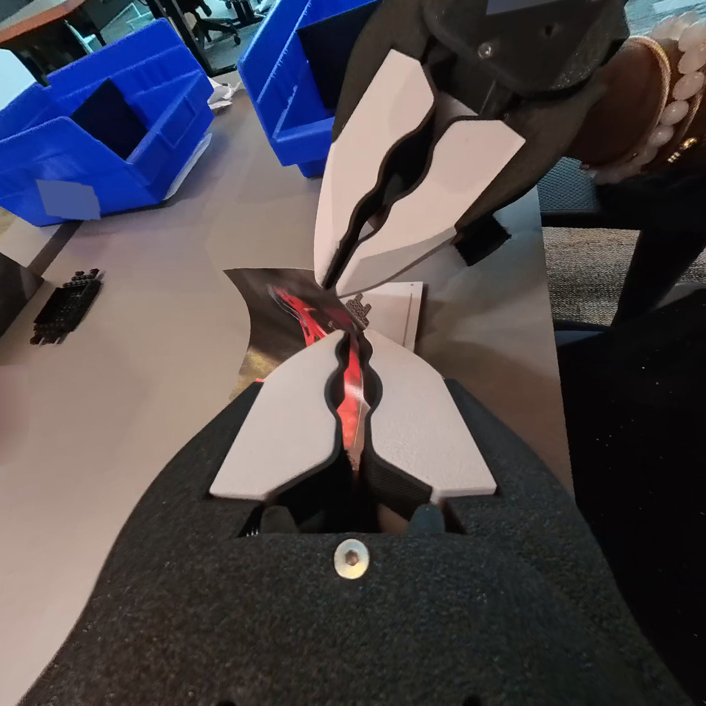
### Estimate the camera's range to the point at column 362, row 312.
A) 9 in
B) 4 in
A

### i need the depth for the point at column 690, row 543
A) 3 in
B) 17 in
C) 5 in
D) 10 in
C

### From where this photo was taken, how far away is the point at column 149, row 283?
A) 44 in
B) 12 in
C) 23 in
B

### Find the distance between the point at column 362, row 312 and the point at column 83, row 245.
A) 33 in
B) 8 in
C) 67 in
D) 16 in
D

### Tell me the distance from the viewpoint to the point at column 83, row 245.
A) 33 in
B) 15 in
B

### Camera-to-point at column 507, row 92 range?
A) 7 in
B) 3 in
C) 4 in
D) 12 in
C

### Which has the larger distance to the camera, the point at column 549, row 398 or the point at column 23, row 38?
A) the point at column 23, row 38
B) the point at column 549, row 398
A

